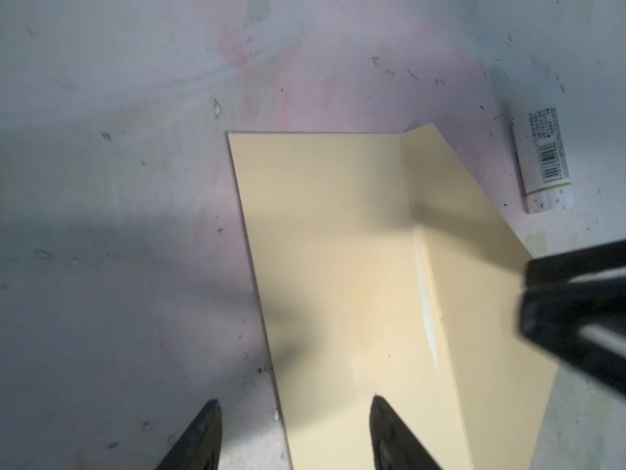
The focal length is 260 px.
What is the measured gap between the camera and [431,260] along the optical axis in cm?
17.1

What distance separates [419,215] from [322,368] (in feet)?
0.35

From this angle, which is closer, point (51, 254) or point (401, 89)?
point (51, 254)

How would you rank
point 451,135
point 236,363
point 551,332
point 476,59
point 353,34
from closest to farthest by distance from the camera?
point 551,332
point 236,363
point 353,34
point 451,135
point 476,59

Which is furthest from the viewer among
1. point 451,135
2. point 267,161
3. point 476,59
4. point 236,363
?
point 476,59

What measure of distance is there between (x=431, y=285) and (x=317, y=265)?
0.264 feet

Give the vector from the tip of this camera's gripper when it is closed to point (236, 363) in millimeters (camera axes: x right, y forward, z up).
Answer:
(-26, 21, 5)

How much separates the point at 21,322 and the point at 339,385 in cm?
13.2

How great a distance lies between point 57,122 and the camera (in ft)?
0.32

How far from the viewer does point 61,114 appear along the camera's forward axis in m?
0.10

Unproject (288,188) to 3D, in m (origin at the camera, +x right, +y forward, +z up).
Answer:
(-0.013, 0.136, 0.021)

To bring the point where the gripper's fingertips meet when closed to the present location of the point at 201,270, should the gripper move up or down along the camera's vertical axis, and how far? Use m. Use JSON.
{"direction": "up", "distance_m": 0.043}

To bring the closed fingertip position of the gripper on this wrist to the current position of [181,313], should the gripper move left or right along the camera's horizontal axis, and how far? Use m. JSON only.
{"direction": "left", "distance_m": 0.047}

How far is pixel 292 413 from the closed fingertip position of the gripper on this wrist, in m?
0.03

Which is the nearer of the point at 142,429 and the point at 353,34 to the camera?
the point at 142,429

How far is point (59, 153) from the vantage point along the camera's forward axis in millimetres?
96

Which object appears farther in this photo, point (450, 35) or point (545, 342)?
point (450, 35)

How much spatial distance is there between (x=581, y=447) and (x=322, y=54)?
0.33m

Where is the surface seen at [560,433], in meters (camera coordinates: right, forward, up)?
(0.189, 0.205, -0.142)

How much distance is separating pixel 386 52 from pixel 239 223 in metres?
0.15

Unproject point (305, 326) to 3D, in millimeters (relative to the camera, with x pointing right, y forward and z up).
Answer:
(-4, 127, -43)

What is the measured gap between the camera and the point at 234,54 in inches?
5.32

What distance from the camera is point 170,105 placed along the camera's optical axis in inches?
4.60

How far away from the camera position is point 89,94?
104mm

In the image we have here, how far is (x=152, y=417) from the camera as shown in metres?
0.09

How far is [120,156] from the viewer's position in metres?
0.10

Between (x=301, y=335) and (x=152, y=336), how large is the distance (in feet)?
0.21
